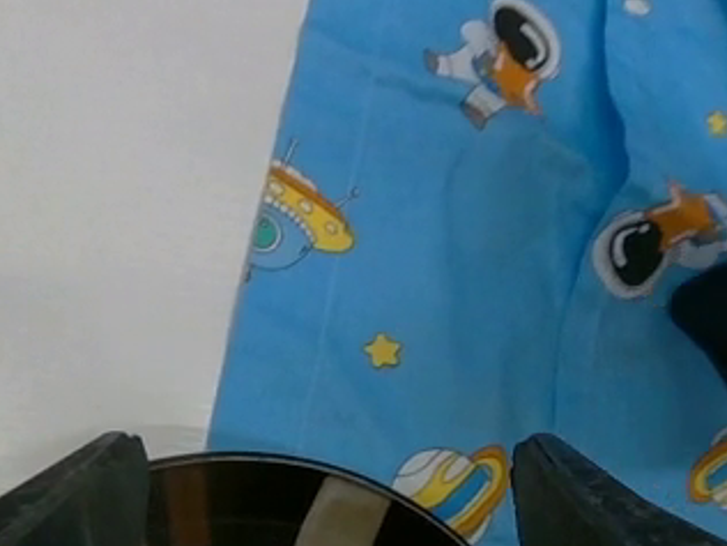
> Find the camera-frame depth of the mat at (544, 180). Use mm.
348 mm
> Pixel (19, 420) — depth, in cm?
24.8 cm
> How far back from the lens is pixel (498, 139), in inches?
13.6 in
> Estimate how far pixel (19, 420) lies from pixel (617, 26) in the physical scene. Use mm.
287 mm
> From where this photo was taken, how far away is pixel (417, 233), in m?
0.319 m
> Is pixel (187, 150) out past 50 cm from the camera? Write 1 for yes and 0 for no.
0
